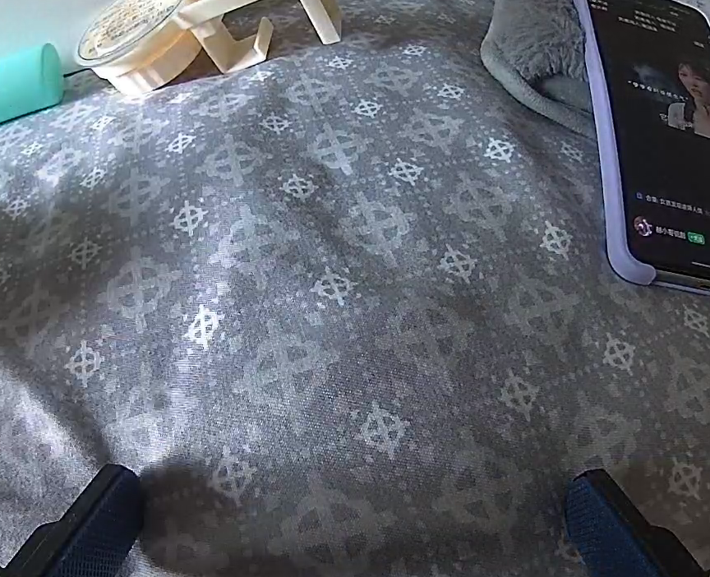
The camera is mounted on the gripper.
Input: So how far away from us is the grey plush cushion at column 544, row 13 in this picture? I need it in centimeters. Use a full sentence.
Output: The distance from the camera to the grey plush cushion at column 544, row 13 is 17.5 centimeters.
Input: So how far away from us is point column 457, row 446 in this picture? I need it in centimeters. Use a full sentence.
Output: The distance from the camera to point column 457, row 446 is 10.3 centimeters.
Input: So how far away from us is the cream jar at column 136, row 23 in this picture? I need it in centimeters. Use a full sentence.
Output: The distance from the camera to the cream jar at column 136, row 23 is 17.5 centimeters.
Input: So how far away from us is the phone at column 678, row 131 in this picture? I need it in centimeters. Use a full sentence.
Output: The distance from the camera to the phone at column 678, row 131 is 14.8 centimeters.
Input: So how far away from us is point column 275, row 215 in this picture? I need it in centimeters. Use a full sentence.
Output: The distance from the camera to point column 275, row 215 is 14.1 centimeters.
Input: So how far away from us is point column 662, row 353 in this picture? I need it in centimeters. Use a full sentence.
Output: The distance from the camera to point column 662, row 353 is 11.8 centimeters.
